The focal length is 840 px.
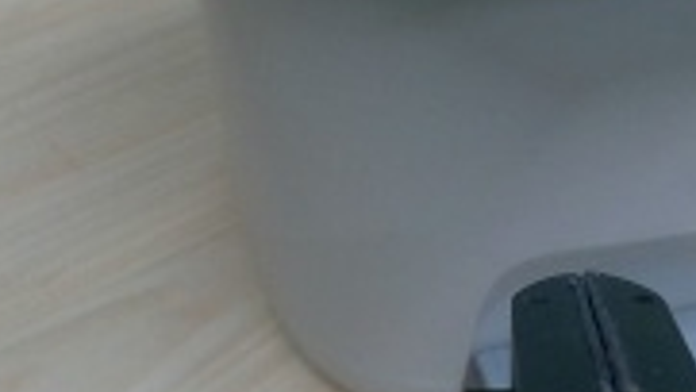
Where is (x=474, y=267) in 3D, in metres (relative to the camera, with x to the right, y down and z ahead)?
(0.028, 0.016, 0.183)

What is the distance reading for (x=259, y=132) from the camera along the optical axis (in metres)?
0.188

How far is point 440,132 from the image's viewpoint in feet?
0.520

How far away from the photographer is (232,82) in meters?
0.186

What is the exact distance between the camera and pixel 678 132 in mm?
160

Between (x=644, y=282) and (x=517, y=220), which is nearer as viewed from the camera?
(x=517, y=220)

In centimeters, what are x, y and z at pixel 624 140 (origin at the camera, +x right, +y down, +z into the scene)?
(5.4, -1.1, 15.9)

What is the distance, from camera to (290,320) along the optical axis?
235mm

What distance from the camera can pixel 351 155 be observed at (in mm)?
171

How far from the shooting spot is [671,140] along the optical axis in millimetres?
161

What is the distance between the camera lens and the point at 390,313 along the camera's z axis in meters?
0.199

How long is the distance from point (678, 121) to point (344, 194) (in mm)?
70

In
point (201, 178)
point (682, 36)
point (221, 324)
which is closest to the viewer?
point (682, 36)

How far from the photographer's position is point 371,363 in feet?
0.708

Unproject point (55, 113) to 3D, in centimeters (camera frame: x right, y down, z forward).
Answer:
(-10.2, -2.8, 32.9)

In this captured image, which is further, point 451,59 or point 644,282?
point 644,282

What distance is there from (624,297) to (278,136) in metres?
0.094

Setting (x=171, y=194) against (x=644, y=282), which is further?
(x=171, y=194)

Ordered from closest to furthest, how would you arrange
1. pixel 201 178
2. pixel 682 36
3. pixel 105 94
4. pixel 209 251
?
pixel 682 36 → pixel 209 251 → pixel 201 178 → pixel 105 94

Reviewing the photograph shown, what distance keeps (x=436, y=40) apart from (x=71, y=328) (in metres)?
0.161

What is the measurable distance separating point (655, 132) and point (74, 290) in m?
0.182

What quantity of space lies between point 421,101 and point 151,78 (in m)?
0.210

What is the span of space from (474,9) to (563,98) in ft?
0.084
